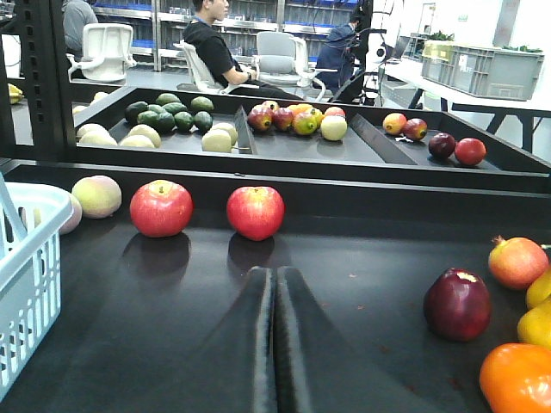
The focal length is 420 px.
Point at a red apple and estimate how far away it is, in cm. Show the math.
Position in the image: (161, 206)
Opposite edges: (130, 208), (193, 208)
Apparent size = 193 - 130 = 63 px
Physical size ≈ 10.0 cm
Depth = focal length · physical size / apparent size = 420 · 10.0 / 63 = 66.7 cm
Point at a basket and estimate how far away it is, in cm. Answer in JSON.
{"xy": [29, 253], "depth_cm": 38.4}
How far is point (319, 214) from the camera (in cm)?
85.7
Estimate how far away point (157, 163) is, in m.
0.91
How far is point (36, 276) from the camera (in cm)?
42.8
